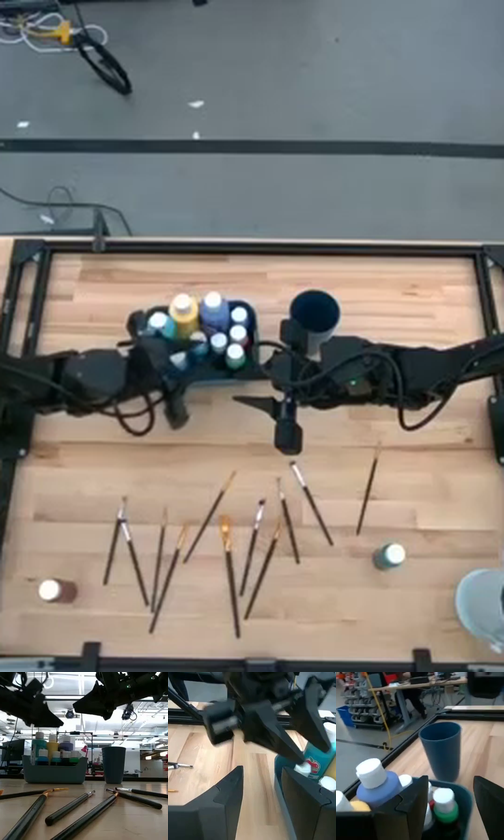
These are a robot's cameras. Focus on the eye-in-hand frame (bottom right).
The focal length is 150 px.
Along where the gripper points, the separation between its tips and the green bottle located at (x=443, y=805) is 0.061 m.
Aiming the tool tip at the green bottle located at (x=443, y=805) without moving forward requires 0.003 m left and 0.065 m down.
